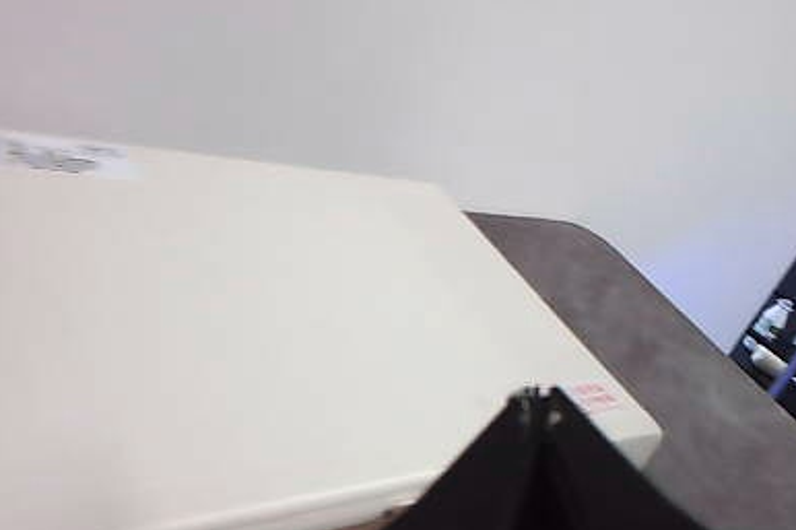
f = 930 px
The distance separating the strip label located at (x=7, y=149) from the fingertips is 30.6 centimeters.
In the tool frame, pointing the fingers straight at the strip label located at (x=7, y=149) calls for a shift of 19.8 centimeters left and 2.3 centimeters down.
